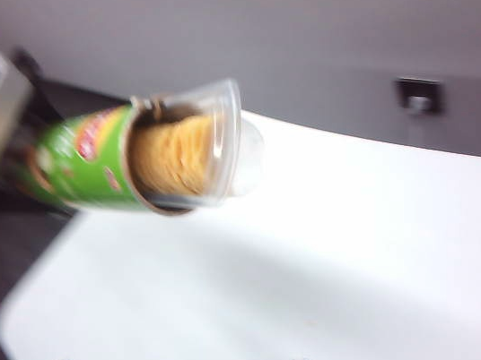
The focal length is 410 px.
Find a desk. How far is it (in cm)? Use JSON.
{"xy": [352, 262], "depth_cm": 39.0}
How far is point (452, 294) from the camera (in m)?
0.333
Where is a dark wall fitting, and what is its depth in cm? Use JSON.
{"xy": [419, 94], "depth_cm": 87.0}
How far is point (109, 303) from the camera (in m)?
0.516
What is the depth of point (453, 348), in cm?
31.2
